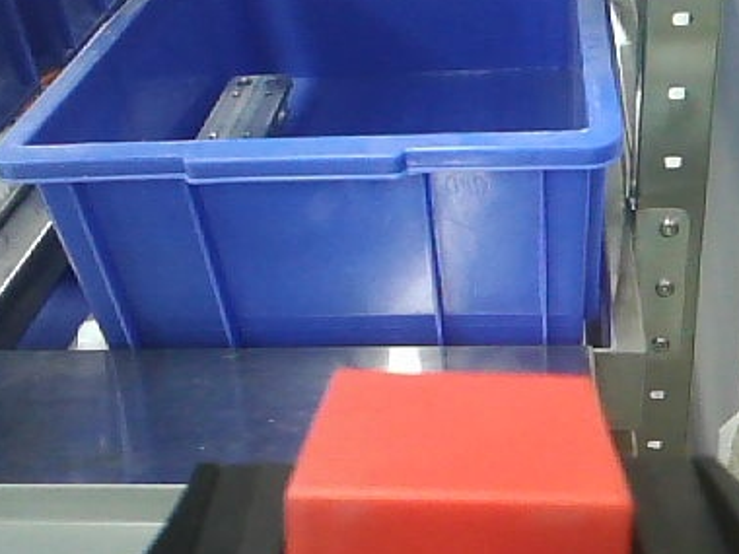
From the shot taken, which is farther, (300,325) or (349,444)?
(300,325)

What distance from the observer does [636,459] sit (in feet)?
0.322

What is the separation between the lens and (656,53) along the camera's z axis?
0.614 m

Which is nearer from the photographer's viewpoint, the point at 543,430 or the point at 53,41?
the point at 543,430

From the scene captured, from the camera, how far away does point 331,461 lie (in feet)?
0.295

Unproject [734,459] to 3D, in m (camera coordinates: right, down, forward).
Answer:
(0.309, 0.155, 0.800)

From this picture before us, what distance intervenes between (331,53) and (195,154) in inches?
17.63

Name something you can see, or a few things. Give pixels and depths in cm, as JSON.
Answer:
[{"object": "red block", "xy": [454, 531], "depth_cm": 8.6}]

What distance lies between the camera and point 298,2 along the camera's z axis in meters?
0.927

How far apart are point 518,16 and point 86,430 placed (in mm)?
564

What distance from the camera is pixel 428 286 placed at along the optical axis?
0.572 meters

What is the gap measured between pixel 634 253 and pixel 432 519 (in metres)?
0.619

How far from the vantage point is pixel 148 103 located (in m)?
0.716

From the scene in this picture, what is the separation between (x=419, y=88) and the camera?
36.17 inches

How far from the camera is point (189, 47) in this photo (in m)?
0.798

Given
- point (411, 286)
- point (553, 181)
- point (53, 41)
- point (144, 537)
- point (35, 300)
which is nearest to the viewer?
point (144, 537)

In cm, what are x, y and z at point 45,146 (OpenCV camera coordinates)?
(-17.8, -7.2, 55.3)

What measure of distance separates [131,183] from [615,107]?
0.889ft
